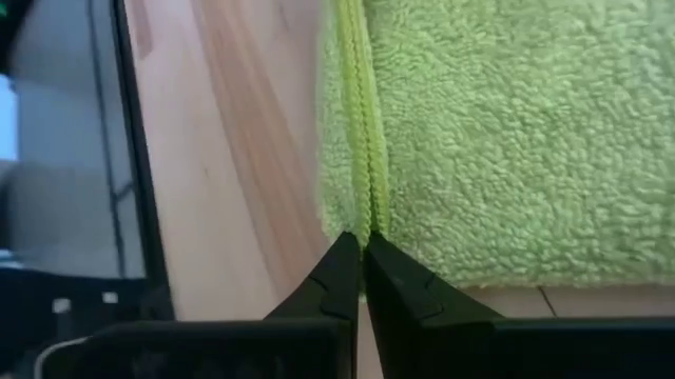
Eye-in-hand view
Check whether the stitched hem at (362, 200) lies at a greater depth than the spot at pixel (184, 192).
No

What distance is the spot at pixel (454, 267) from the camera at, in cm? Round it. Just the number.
10

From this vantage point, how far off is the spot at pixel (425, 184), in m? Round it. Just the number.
0.11

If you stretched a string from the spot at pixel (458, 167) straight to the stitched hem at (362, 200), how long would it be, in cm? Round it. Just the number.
3

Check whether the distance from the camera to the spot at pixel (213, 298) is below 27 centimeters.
Yes

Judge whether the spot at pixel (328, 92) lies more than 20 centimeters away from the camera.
No

